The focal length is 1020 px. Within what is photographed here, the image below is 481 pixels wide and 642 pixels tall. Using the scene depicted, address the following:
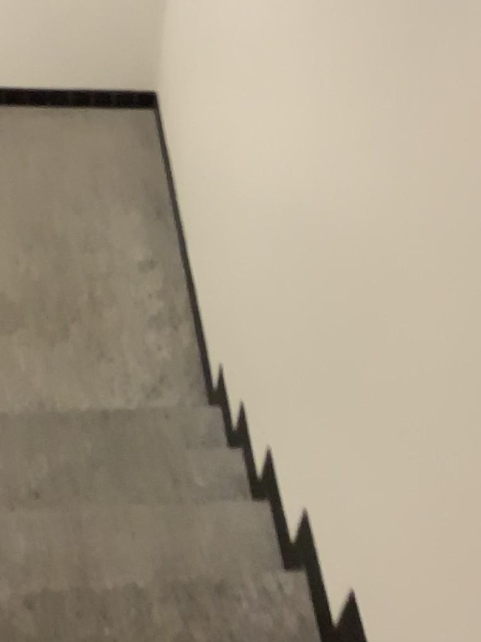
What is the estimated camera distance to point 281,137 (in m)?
2.49

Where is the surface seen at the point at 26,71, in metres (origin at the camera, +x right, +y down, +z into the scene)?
(-0.94, -1.10, 4.42)

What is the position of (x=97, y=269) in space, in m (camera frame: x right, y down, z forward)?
(-0.54, -0.19, 3.84)

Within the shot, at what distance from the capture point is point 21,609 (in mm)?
2159

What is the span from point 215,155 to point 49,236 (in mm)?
932

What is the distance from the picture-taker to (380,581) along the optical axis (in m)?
1.87

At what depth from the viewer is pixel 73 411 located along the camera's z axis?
313 centimetres

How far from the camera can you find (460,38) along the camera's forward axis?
1496 millimetres

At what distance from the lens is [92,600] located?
2.21 meters

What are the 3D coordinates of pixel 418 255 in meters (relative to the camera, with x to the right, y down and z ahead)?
(0.29, -0.11, 1.66)

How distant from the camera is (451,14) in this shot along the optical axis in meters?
1.53

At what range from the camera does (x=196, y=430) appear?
10.1 feet

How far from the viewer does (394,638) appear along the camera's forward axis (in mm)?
1786

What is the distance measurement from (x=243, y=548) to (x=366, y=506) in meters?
0.62
